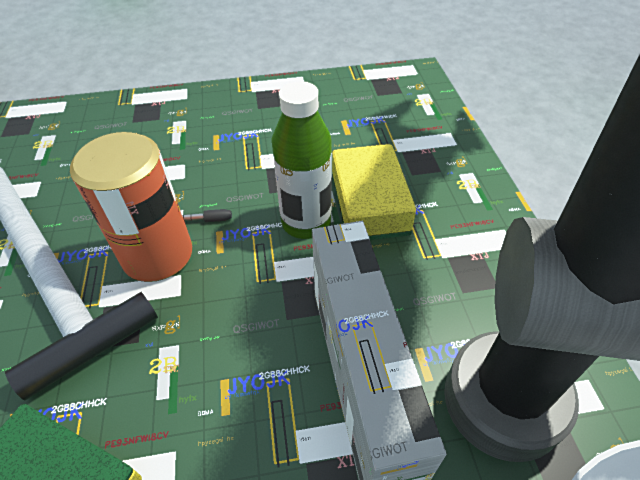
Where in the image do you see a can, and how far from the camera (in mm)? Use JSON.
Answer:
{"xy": [133, 204], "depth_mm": 355}

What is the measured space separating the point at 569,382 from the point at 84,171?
34.9 cm

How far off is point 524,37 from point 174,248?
2.544 m

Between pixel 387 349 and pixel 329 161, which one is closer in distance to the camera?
pixel 387 349

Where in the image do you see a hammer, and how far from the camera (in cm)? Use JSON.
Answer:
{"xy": [62, 306], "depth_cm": 38.5}

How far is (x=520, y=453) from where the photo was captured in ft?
1.014

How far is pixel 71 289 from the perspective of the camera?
15.86 inches

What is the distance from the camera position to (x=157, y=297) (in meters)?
0.420

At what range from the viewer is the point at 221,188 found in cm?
50.9

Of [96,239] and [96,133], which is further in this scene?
[96,133]

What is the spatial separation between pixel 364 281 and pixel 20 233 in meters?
0.331

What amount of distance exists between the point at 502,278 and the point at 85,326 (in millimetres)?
310

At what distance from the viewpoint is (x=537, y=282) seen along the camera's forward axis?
21.0 cm

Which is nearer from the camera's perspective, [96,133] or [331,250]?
[331,250]

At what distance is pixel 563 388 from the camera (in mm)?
274

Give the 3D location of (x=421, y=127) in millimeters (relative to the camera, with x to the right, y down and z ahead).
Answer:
(123, -136, 572)

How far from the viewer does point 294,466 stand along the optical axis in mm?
327

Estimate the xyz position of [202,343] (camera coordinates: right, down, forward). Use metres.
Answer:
(-0.097, 0.085, 0.389)

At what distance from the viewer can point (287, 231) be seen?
1.520 ft
